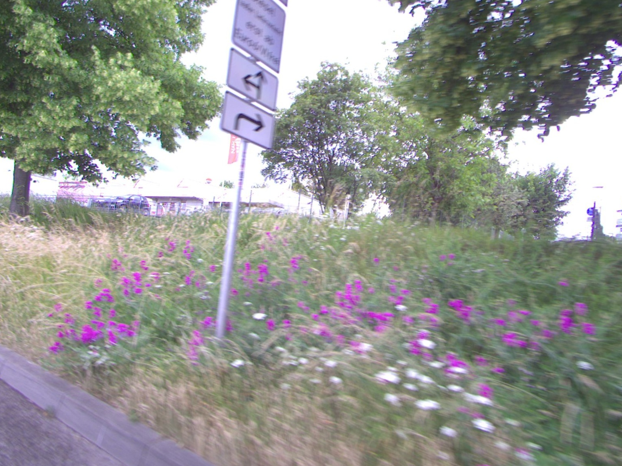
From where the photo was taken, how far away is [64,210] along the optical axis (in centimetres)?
1358

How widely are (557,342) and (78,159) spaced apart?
10145 millimetres

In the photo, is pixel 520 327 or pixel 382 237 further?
pixel 382 237

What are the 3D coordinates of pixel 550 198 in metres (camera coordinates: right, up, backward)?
(26.69, 3.73, -43.82)

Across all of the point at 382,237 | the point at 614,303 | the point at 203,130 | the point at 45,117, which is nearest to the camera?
the point at 614,303

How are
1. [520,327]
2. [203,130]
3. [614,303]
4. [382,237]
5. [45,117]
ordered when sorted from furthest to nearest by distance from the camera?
[203,130]
[45,117]
[382,237]
[614,303]
[520,327]

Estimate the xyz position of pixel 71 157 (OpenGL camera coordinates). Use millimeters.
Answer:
(-5447, 1648, -9470)

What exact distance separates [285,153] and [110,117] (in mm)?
5915

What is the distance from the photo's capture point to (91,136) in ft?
29.9

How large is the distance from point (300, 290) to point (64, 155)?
24.5 feet

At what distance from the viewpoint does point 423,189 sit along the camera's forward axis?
18.7 metres

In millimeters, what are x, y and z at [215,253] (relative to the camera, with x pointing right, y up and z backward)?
(-1720, -356, -7358)

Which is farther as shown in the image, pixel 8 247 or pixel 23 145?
pixel 23 145

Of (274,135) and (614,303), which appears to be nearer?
(274,135)

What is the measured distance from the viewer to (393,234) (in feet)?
24.7

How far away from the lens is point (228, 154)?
29.5 m

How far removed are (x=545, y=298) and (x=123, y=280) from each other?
4.45 m

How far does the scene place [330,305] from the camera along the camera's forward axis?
4.83 meters

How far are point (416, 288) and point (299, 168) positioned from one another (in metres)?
10.3

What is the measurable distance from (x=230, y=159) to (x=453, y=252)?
2542cm

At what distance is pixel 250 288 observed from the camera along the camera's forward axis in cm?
442

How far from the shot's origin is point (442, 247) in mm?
6087

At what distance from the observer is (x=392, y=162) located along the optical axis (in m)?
14.6
